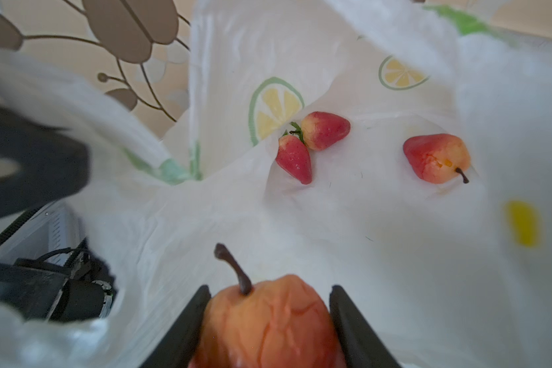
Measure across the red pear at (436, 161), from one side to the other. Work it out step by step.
True size ~ 5.6 cm
Opposite edges: (436, 134), (437, 183)
Size in pixels = sqrt((437 - 436)**2 + (183 - 134)**2) = 49 px
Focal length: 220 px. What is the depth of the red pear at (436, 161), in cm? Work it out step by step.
Depth = focal length * true size / size in pixels = 220 * 5.6 / 49 = 25.1 cm
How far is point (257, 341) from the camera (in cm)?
6.4
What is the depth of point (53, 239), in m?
0.429
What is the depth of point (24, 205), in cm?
6.8
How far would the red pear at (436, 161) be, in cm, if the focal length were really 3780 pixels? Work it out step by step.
Depth = focal length * true size / size in pixels = 3780 * 5.6 / 49 = 432.0 cm
